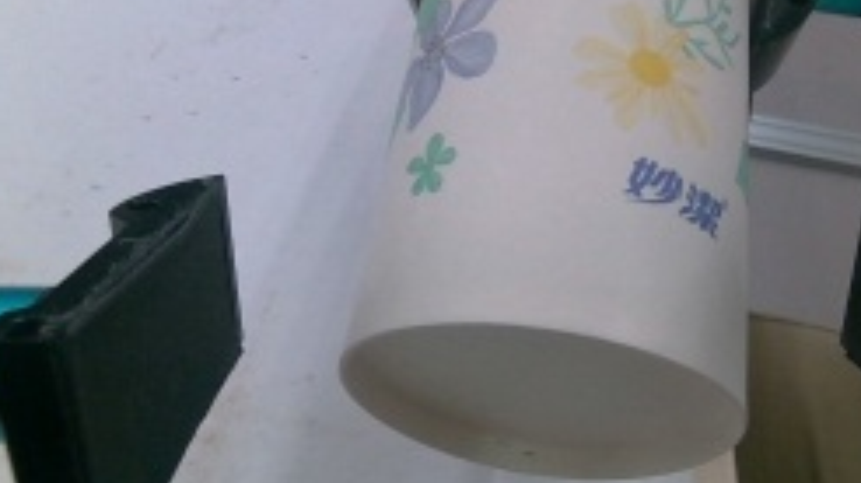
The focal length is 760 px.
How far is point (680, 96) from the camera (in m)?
0.11
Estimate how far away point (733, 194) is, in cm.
10.8
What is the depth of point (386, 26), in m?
0.38
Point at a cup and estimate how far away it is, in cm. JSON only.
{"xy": [547, 351], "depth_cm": 9.4}
